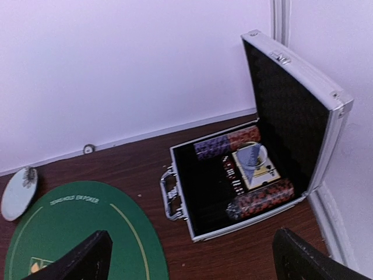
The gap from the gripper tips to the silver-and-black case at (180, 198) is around twenty-seven centimetres.
